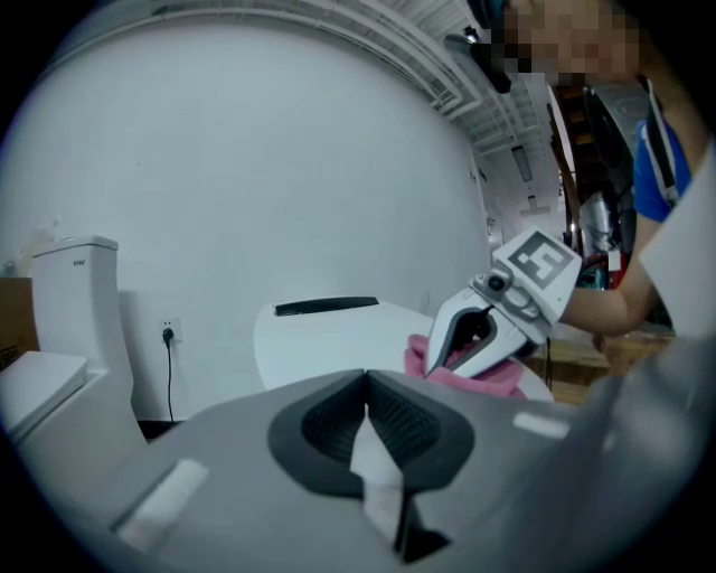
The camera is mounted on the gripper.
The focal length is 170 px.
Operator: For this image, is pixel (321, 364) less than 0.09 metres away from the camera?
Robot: No
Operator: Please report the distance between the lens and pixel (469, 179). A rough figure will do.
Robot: 160 centimetres
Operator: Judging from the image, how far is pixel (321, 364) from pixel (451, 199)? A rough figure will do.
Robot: 160 centimetres
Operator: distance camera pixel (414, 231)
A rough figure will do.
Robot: 99 centimetres
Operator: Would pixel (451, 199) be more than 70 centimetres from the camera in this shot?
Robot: Yes
